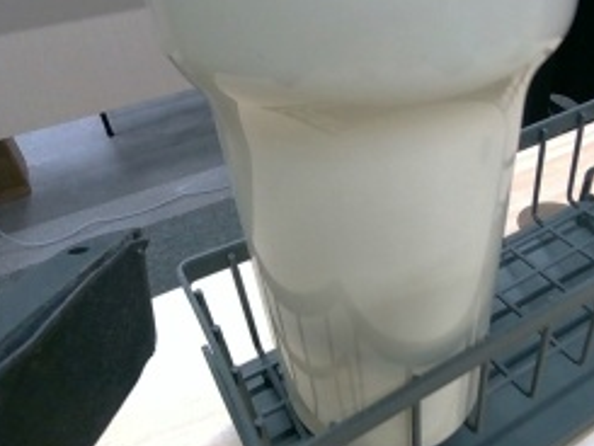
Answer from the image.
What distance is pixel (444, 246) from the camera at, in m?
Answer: 0.125 m
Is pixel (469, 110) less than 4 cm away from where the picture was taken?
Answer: No
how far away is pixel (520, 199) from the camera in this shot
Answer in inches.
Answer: 14.5 in
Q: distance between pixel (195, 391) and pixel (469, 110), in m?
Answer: 0.235 m
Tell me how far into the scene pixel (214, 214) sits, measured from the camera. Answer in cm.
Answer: 155.1 cm
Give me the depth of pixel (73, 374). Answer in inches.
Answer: 2.9 in
